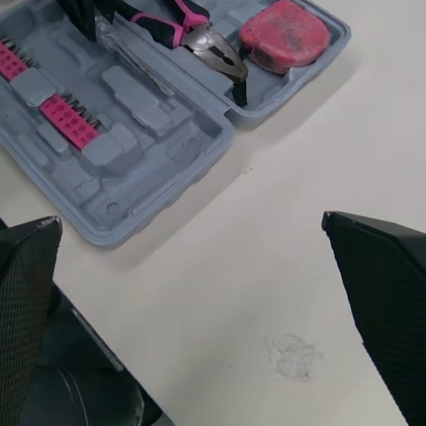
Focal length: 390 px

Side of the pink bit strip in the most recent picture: left.
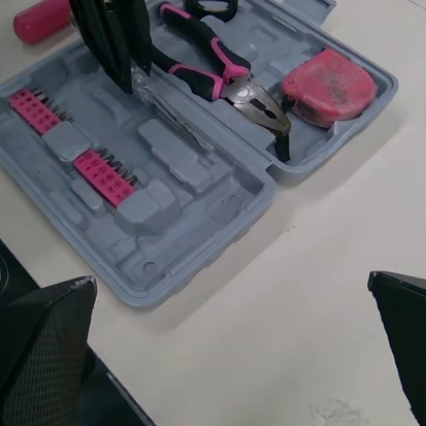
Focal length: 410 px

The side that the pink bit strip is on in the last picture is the left.
